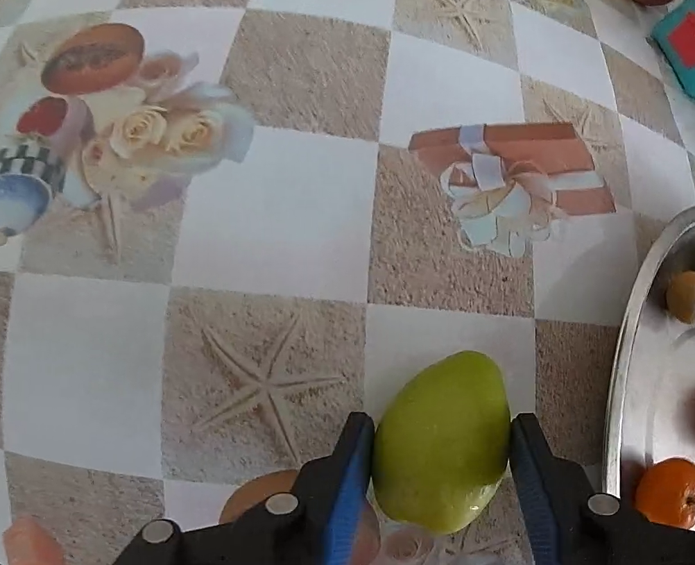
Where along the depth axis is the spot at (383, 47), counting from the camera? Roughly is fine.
0.16 m.
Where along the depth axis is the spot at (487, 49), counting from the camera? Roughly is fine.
0.18 m.
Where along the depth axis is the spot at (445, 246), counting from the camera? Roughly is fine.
0.15 m.
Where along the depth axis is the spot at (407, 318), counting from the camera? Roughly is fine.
0.14 m.
